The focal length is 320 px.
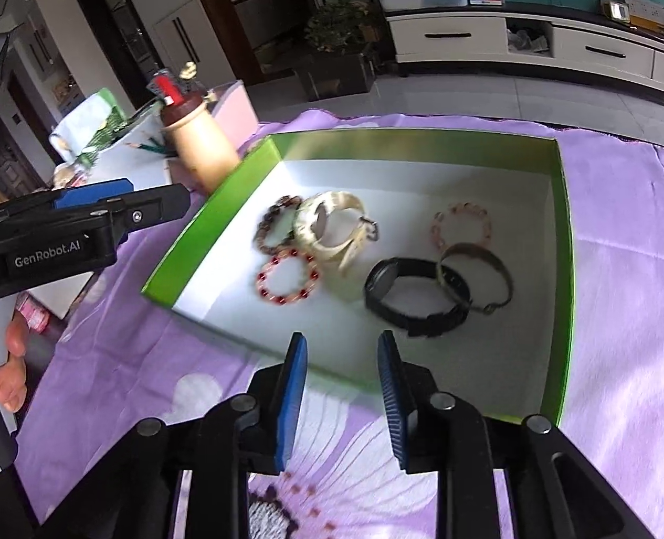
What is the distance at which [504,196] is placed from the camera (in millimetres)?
248

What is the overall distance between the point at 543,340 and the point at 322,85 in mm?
1732

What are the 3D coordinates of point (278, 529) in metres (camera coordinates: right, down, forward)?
(-0.036, 0.168, 0.156)

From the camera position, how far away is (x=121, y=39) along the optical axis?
240.9 cm

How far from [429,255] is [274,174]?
0.615 ft

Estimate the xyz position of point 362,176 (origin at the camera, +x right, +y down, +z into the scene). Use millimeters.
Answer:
(30, -91, 308)

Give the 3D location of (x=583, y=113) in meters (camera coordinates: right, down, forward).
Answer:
(1.072, -0.663, 0.947)

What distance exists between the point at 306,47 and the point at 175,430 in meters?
3.33

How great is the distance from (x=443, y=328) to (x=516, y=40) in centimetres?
170.8

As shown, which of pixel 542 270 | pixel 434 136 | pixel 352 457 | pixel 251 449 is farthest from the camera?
pixel 434 136

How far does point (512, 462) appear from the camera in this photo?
0.06 metres

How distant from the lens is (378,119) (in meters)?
0.41

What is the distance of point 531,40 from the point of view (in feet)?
3.53

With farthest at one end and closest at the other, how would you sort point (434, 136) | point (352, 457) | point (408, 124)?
point (408, 124)
point (434, 136)
point (352, 457)

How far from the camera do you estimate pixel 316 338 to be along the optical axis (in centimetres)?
23.5

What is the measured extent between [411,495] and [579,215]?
0.26 m

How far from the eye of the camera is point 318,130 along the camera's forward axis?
284 mm

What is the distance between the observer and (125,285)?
36.0cm

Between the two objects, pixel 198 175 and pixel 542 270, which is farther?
pixel 198 175

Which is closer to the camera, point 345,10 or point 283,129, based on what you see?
point 283,129

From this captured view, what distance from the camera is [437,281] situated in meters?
0.23

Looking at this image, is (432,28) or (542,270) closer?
(542,270)

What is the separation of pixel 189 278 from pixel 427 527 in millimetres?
258
